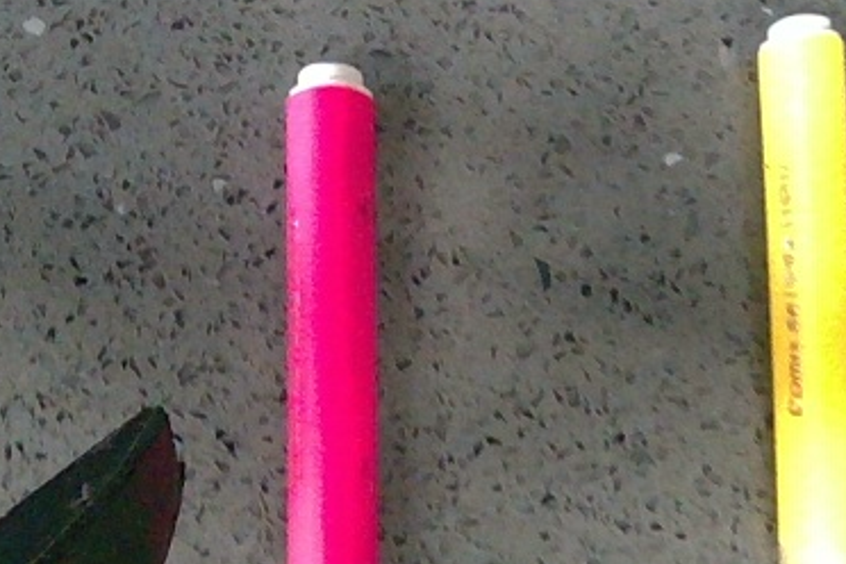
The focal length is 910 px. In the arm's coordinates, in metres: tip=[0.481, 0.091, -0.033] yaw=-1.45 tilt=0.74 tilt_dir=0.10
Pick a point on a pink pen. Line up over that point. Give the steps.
Pink pen: pixel (333, 556)
Where the gripper would land: (492, 437)
Offset right in the image ≈ -0.026 m
Offset up in the image ≈ -0.019 m
Image right, in the arm's axes = (cos(yaw), sin(yaw)) = (cos(-1.45), sin(-1.45)) = (0.121, -0.993)
Image up, in the arm's axes = (-sin(yaw), cos(yaw)) = (0.993, 0.121)
Move = offset right * image right + offset up * image up = -0.026 * (0.121, -0.993) + (-0.019) * (0.993, 0.121) = (-0.022, 0.024) m
Target = tip + move = (0.481, 0.091) + (-0.022, 0.024) = (0.459, 0.115) m
Distance to move = sqrt((-0.022)^2 + 0.024^2) = 0.033 m
Lined up already (within 0.02 m)? 0.033 >= 0.02, so no
